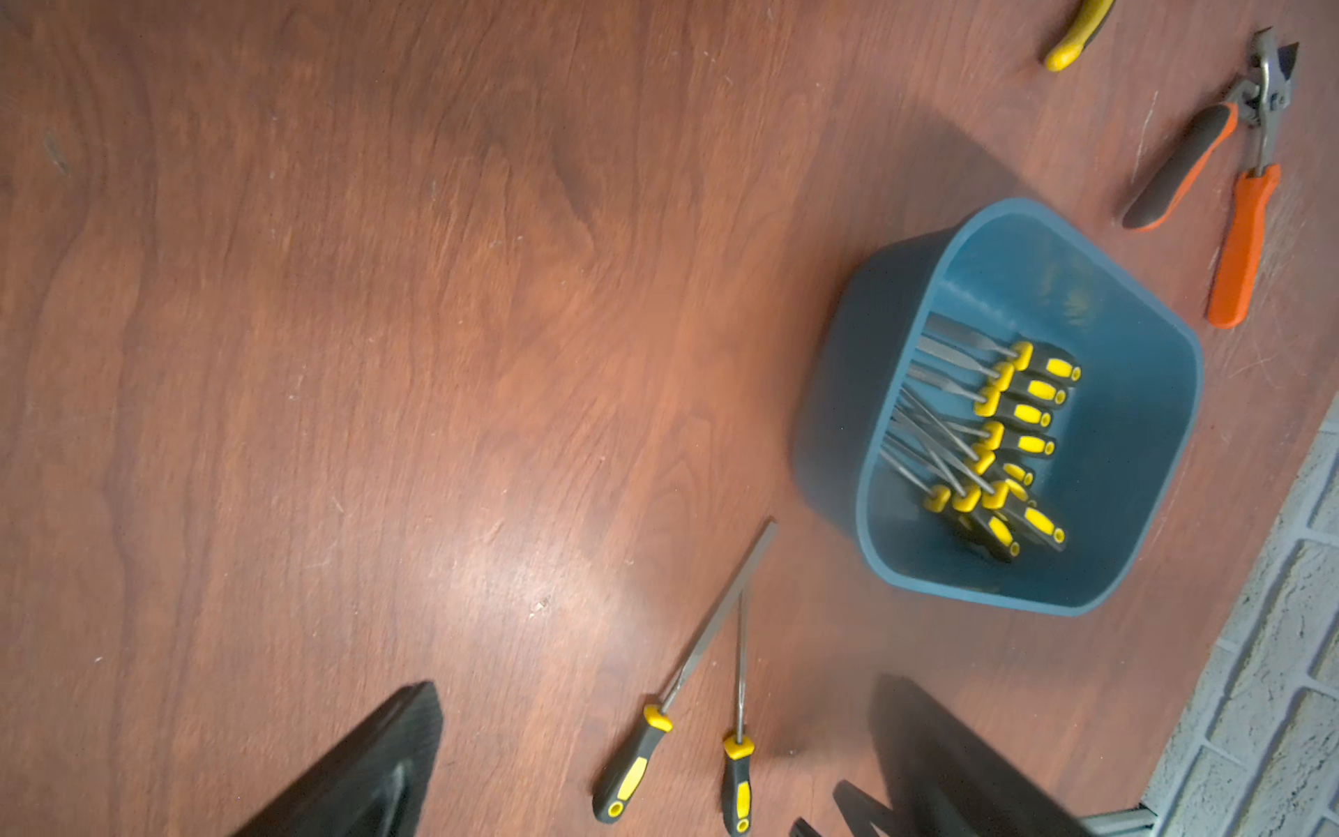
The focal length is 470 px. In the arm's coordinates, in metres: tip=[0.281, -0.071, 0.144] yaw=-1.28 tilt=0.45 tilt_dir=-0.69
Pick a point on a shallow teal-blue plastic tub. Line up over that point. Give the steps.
Shallow teal-blue plastic tub: at (1011, 271)
Going straight down, the gripper lands at: (550, 485)
Error right in the image ≈ 0.244 m
Error up in the image ≈ 0.092 m
Image right, in the arm's axes = (cos(yaw), sin(yaw)) = (cos(-1.28), sin(-1.28)) = (0.287, -0.958)
Image up, in the arm's axes = (-sin(yaw), cos(yaw)) = (0.958, 0.287)
Move = error right · image right + error up · image up = 0.244 · (0.287, -0.958) + 0.092 · (0.958, 0.287) = (0.158, -0.207) m
New position = tip + move = (0.281, -0.071) + (0.158, -0.207) = (0.439, -0.278) m
Distance to move = √(0.158² + (-0.207)²) = 0.260 m
Lined up to begin with (within 0.02 m)? 0.260 ≥ 0.02, so no
